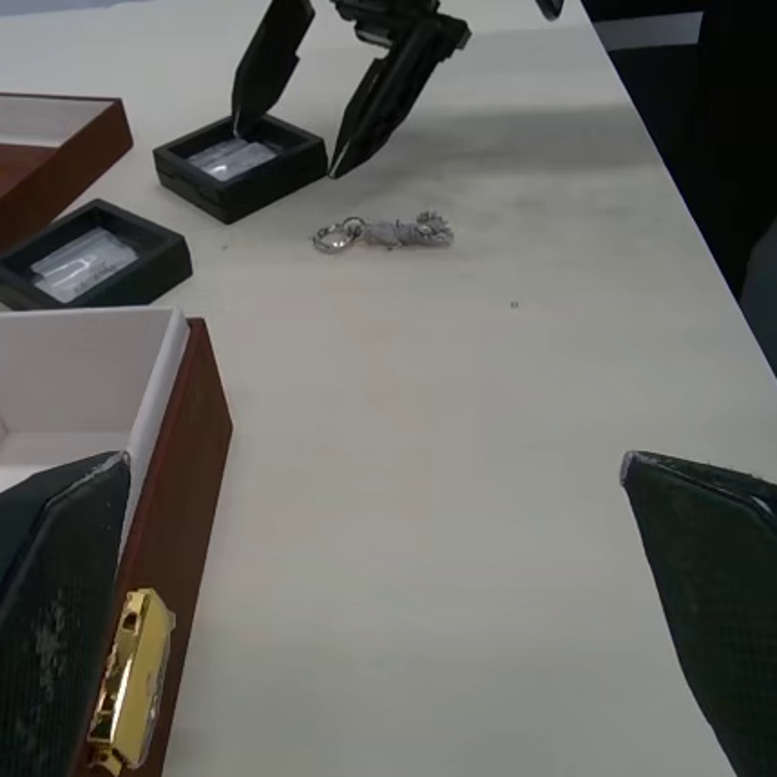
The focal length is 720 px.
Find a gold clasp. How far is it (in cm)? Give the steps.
Pixel: (124, 721)
Opposite edges: (110, 773), (156, 594)
Span in the image = √((156 − 110)² + (773 − 594)²) = 185 px
Real span ≈ 3.7 cm
Depth = focal length × real span ÷ span in the image = 720 × 3.7 ÷ 185 = 14.4 cm
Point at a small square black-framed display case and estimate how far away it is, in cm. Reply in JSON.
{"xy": [160, 268], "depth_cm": 31.9}
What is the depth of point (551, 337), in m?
0.274
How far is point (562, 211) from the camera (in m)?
0.335
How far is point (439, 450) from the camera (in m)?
0.241
